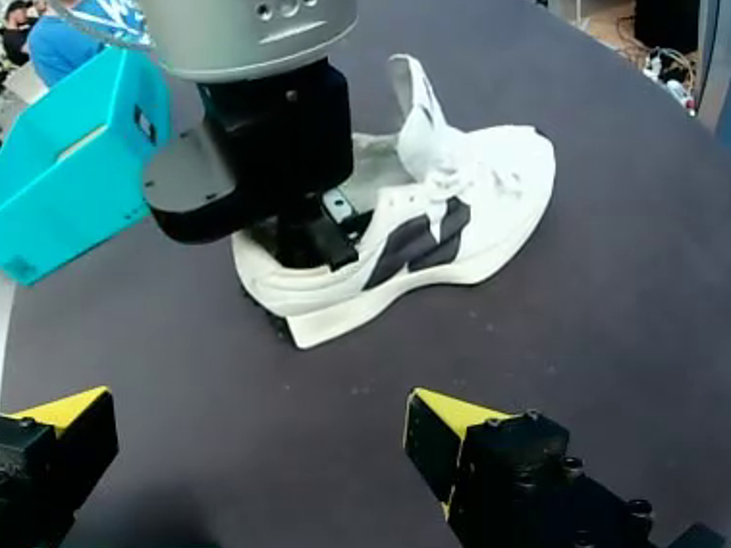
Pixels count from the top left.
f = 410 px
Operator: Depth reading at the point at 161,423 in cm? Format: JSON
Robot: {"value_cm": 32.5}
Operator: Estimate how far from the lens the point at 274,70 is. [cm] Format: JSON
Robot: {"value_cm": 13.6}
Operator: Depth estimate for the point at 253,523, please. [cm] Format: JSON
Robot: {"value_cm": 26.8}
